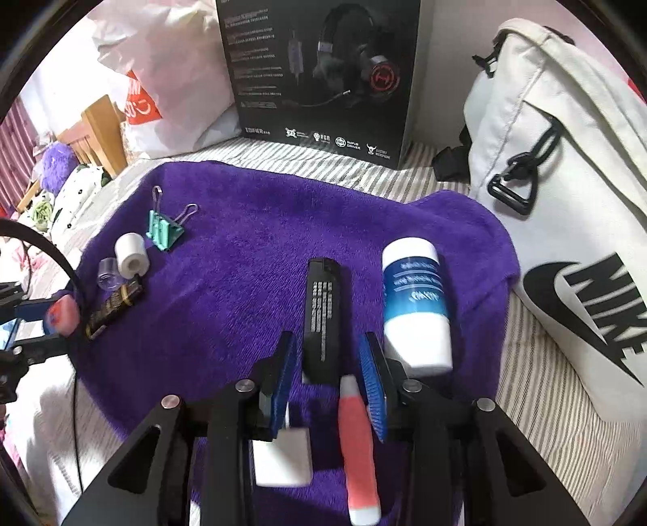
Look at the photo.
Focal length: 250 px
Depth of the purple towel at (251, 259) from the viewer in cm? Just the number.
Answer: 17.7
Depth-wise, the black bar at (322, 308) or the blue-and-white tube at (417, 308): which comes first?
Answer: blue-and-white tube
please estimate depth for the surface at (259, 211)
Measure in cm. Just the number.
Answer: 19.5
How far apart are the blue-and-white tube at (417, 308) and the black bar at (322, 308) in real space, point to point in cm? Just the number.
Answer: 5.4
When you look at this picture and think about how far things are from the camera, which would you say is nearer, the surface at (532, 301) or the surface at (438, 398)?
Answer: surface at (438, 398)
